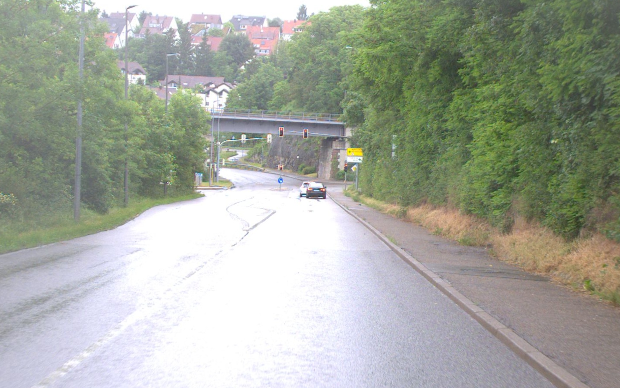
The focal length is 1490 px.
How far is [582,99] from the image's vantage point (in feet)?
87.8

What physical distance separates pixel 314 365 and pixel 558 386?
215cm

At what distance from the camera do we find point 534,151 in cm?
3502

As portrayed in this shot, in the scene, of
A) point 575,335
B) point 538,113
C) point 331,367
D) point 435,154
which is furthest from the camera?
point 435,154

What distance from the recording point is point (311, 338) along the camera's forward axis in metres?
14.6

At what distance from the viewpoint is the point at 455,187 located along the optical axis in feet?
171

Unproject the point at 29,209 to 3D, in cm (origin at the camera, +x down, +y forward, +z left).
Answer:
(45, 4326, 813)

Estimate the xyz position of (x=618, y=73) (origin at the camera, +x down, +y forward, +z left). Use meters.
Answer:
(-1.93, 23.78, -4.95)

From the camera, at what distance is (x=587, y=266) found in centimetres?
2423

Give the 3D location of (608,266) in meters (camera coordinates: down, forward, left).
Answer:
(1.15, 23.56, -4.74)

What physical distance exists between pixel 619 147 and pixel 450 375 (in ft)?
43.6

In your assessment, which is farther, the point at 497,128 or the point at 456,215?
the point at 456,215

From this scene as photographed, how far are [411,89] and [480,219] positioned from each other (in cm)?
3198

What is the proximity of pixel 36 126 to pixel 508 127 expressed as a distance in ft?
40.9

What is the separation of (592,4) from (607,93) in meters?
1.83

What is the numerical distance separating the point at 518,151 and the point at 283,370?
2530 cm

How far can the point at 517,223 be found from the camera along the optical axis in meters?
36.6

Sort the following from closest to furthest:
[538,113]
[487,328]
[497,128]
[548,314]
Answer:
[487,328] → [548,314] → [538,113] → [497,128]

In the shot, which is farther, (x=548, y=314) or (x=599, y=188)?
(x=599, y=188)

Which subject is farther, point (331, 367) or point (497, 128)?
point (497, 128)

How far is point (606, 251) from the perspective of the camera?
2490 centimetres

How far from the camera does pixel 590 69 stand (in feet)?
84.8

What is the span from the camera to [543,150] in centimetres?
3203
